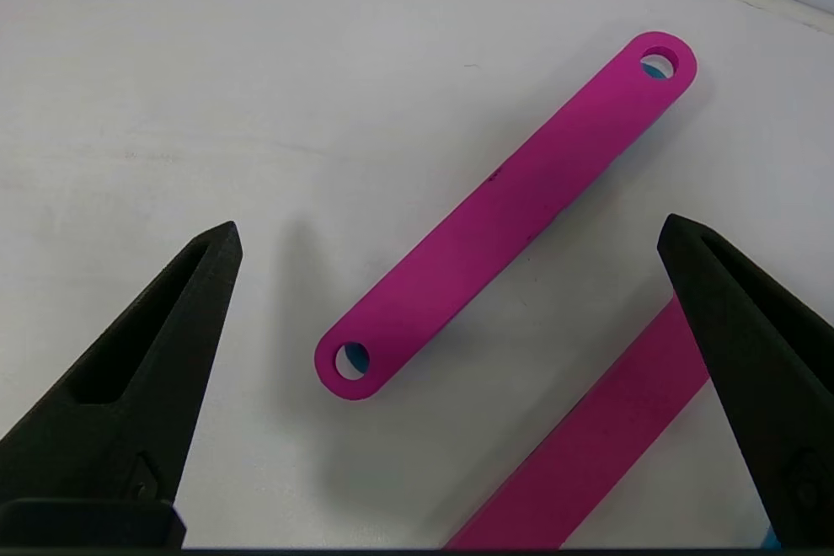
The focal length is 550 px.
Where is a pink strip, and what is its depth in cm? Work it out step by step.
Position in the image: (615, 422)
Edge pixels: (560, 422), (620, 478)
Apparent span = √((620 − 560)² + (478 − 422)²) = 82 px
Actual span ≈ 1.9 cm
Distance from the camera = focal length × actual span ÷ apparent span = 550 × 1.9 ÷ 82 = 12.7 cm
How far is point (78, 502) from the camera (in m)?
0.06
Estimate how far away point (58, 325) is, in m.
0.16
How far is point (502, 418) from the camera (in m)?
0.14
